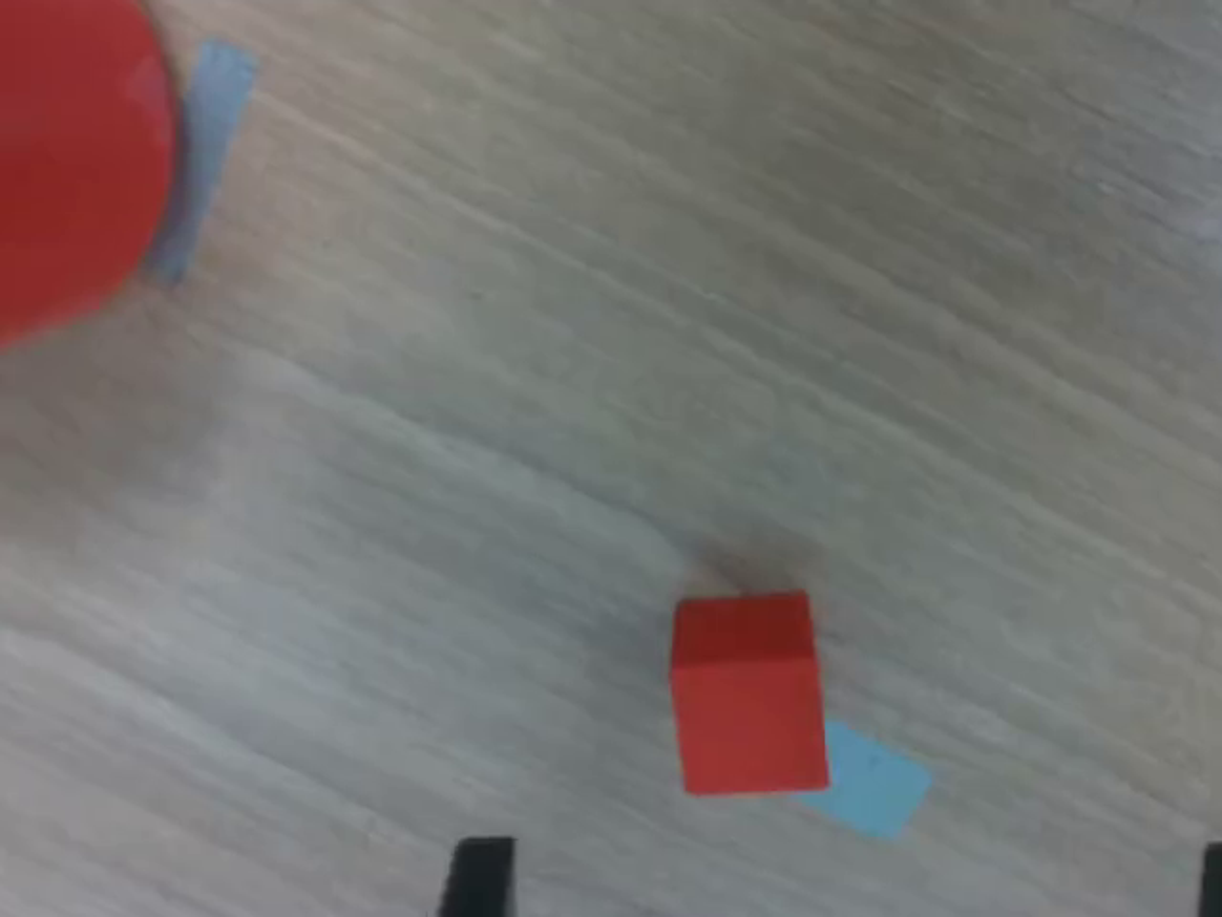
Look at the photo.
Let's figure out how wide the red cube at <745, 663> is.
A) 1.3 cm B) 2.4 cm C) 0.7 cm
B
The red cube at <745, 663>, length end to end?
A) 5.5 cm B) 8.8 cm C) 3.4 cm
C
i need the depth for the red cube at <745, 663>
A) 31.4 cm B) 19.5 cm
B
